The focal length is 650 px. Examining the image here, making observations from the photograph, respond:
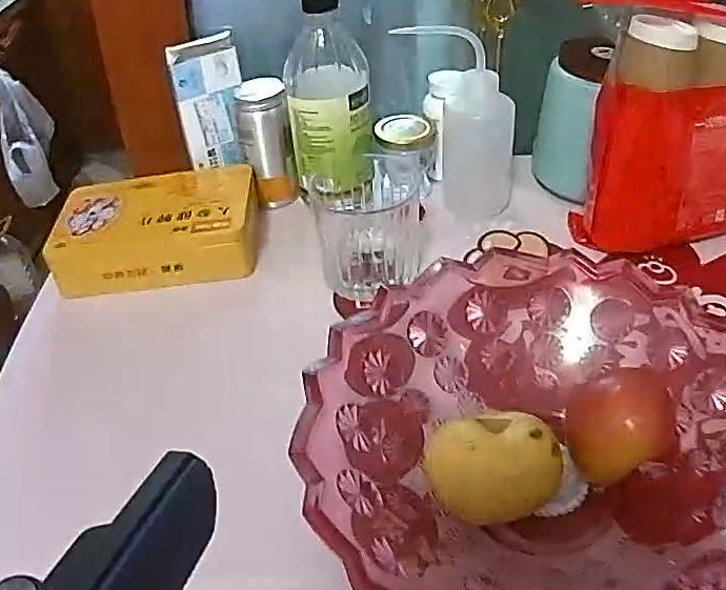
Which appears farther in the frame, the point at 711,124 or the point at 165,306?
the point at 165,306

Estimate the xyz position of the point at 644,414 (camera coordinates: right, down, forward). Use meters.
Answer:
(0.151, 0.067, 0.324)

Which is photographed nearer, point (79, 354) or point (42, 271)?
point (79, 354)

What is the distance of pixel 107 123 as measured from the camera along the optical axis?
1.983 metres

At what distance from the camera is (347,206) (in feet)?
1.710

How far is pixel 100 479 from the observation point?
0.391 meters

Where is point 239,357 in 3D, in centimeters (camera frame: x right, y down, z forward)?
(-9.1, 4.5, 46.7)

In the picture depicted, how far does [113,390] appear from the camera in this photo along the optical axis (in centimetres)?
44.9

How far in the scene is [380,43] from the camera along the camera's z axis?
0.585 m

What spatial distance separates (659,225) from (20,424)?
1.735ft

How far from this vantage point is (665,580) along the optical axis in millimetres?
273

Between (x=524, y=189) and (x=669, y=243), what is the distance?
15.2cm

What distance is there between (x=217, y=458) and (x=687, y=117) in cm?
41.4

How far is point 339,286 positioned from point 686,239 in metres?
0.302

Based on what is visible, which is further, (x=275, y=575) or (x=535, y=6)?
(x=535, y=6)

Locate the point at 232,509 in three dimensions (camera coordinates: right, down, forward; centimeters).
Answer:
(-8.2, 12.9, 37.3)

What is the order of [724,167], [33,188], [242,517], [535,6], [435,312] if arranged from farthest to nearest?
[33,188] > [535,6] > [724,167] > [435,312] > [242,517]

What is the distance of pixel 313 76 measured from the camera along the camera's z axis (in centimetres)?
51.1

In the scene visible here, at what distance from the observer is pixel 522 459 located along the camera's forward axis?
0.315 m

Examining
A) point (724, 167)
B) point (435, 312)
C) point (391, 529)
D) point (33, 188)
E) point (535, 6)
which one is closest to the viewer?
point (391, 529)

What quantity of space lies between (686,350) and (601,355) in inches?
2.27

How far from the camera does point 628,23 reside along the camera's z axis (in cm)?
40.9

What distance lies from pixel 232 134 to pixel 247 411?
11.63 inches
